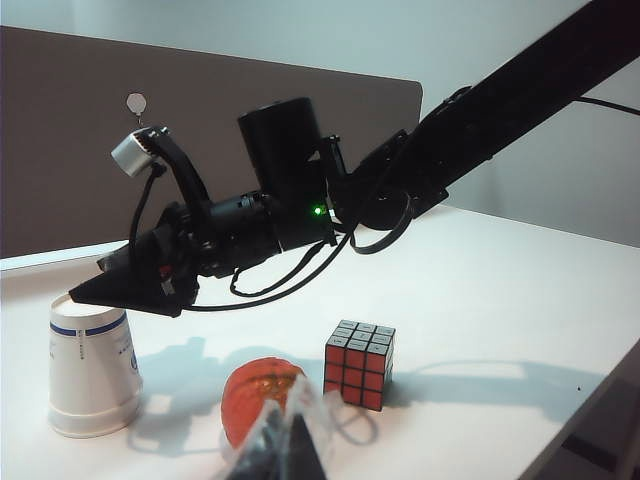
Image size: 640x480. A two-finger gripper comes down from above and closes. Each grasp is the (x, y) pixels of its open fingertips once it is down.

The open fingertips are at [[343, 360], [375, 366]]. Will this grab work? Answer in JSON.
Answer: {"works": false, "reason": "too_narrow"}

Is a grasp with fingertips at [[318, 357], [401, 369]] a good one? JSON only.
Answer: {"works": true}

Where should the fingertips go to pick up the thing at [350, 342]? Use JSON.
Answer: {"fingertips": [[321, 354], [399, 371]]}

